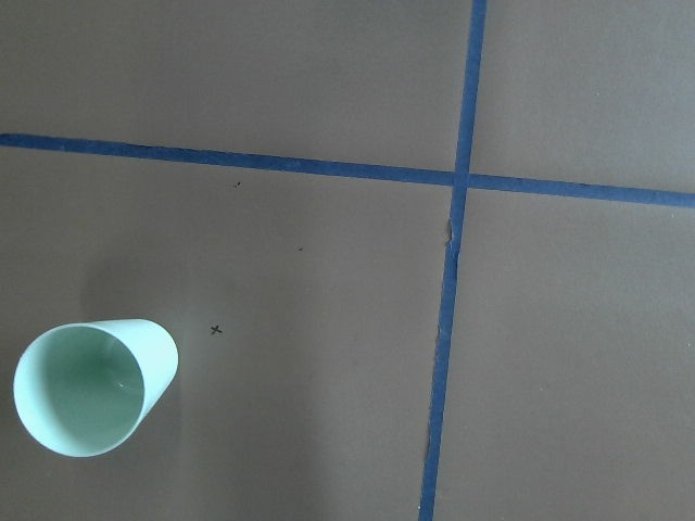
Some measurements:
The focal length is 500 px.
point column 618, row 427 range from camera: 0.36 metres.
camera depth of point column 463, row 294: 0.36 metres.
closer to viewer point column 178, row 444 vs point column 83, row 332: Point column 83, row 332.
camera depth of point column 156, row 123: 0.36 metres.
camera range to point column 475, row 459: 0.37 metres.
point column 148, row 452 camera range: 0.37 metres.
